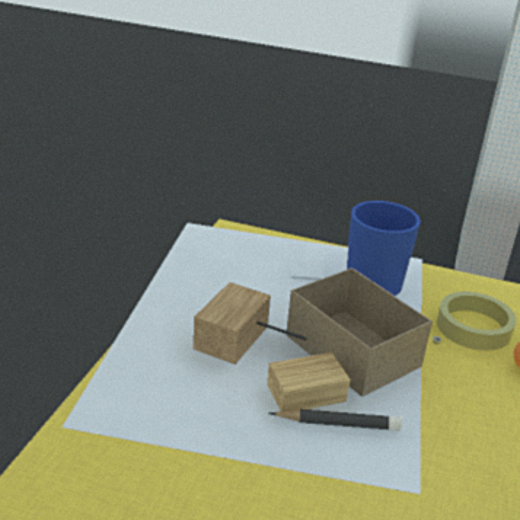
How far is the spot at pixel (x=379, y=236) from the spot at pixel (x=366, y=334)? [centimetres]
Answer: 12.3
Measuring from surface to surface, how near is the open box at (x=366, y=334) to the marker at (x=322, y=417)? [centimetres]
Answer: 3.8
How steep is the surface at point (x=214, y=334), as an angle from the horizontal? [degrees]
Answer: 90
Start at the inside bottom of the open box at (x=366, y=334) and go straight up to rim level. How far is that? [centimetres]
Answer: 6.3
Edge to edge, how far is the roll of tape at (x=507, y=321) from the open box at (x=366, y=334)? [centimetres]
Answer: 7.1
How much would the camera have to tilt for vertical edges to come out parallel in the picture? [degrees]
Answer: 30
